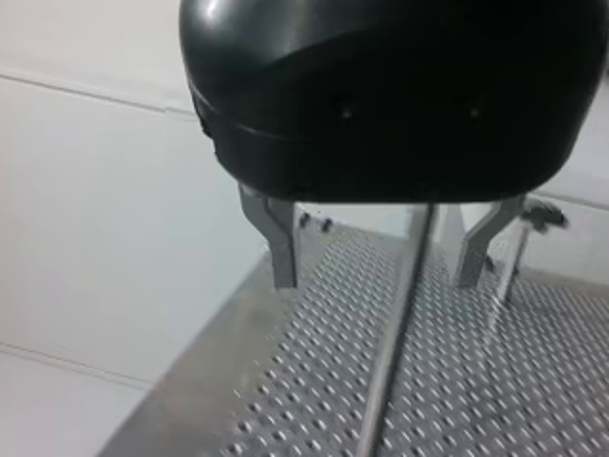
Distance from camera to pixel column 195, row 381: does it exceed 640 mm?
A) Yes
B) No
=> B
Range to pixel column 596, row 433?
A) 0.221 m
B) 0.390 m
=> B
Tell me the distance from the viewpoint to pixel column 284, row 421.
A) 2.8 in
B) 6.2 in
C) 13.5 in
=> C
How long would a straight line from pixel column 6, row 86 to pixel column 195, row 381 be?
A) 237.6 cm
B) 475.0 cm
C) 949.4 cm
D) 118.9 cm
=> D
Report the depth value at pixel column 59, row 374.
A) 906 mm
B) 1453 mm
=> B
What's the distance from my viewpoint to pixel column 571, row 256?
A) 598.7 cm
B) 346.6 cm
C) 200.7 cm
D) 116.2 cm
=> D
